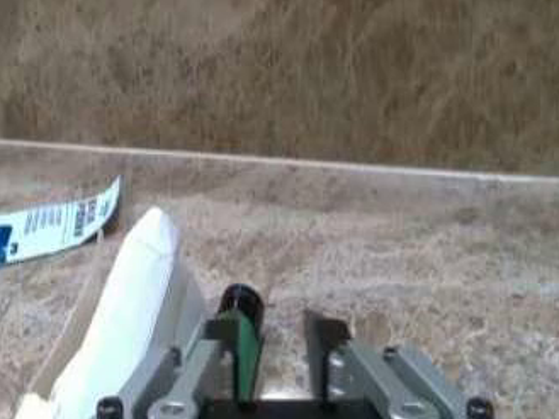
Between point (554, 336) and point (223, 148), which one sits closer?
point (554, 336)

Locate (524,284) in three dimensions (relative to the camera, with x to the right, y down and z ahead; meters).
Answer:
(0.130, 0.029, 0.307)

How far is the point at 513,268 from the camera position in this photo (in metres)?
0.32

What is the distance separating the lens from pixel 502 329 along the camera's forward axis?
0.29 meters

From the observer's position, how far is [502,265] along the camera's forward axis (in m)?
0.32

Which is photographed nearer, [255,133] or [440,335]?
[440,335]

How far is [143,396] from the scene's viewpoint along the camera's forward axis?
0.453 feet

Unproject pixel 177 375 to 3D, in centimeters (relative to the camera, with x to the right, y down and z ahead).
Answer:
(-2.9, 3.4, 15.4)

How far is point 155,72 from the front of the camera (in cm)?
43.0

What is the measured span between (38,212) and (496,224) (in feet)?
1.04

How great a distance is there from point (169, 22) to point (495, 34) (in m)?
0.23

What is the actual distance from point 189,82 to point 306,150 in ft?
0.33

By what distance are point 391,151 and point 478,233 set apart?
7.9cm

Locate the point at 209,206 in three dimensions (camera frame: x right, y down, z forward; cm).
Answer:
(-5.0, -0.2, 39.3)

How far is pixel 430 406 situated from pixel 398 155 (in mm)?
269

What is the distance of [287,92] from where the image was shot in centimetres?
40.3

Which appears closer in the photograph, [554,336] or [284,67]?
[554,336]

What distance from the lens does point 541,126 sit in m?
0.36

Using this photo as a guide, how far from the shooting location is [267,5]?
382 millimetres

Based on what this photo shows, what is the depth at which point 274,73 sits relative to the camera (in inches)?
15.74

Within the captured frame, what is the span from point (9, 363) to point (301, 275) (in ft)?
0.55
